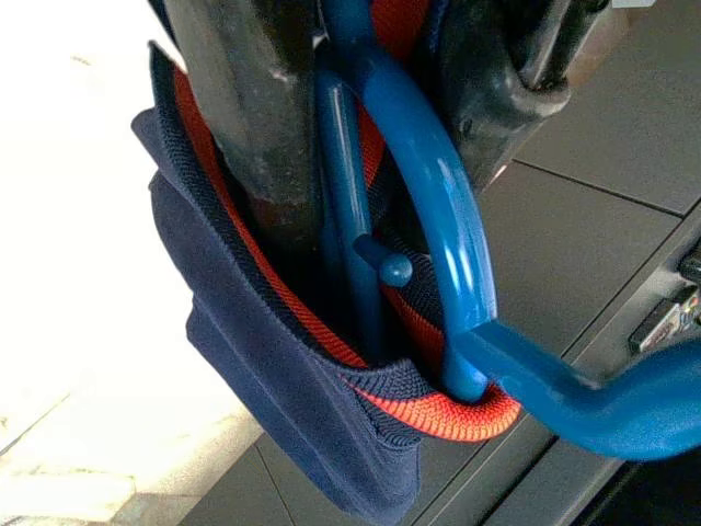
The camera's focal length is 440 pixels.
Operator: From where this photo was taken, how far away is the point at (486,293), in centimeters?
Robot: ~6.9 centimeters
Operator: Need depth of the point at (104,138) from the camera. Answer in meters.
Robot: ~0.680 meters
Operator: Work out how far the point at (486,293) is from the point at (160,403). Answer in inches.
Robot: ~40.5 inches
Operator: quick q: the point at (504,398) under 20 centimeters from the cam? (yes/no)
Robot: yes
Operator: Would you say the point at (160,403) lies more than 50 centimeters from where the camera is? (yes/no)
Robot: yes
